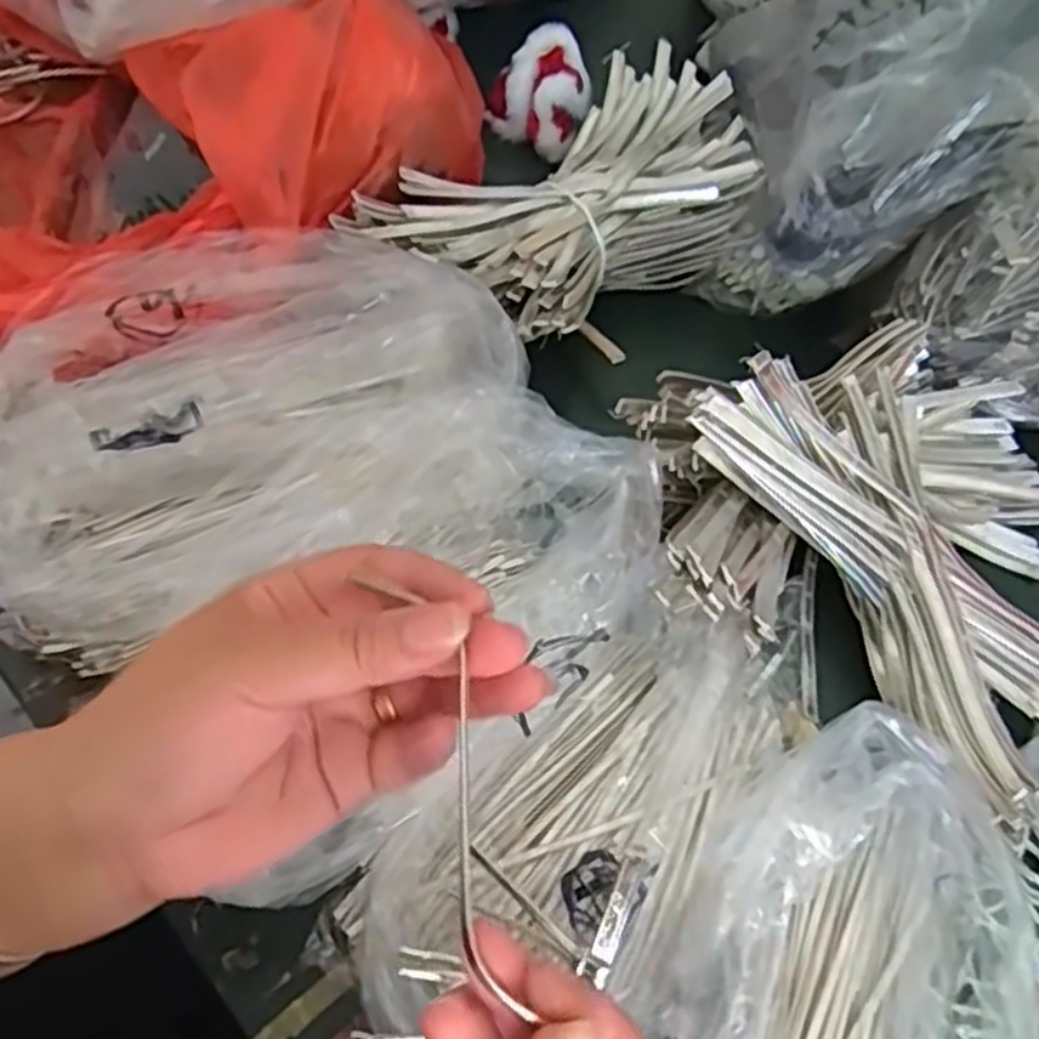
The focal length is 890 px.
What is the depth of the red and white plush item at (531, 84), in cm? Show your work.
Edge pixels: (565, 23), (505, 140)
True size ~ 9.2 cm
Size in pixels = sqrt((565 - 505)**2 + (140 - 23)**2) = 131 px
Distance from the camera = focal length * true size / size in pixels = 890 * 9.2 / 131 = 62.5 cm
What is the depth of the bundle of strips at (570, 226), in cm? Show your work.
Edge pixels: (409, 248), (726, 73)
True size ~ 22.1 cm
Size in pixels = sqrt((726 - 409)**2 + (248 - 73)**2) = 362 px
Distance from the camera = focal length * true size / size in pixels = 890 * 22.1 / 362 = 54.3 cm
